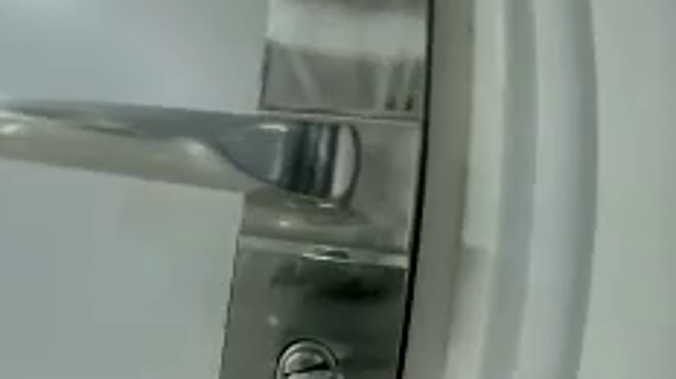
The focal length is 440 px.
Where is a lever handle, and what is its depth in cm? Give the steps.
Pixel: (211, 150)
Endpoints: (149, 180), (159, 107)
Size in the image = sqrt((159 - 149)^2 + (180 - 107)^2) = 74 px
Physical size ≈ 2.0 cm
Distance from the camera = focal length * physical size / size in the image = 440 * 2.0 / 74 = 11.9 cm
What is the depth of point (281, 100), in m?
0.174
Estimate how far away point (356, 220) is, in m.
0.154
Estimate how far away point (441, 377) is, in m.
0.149
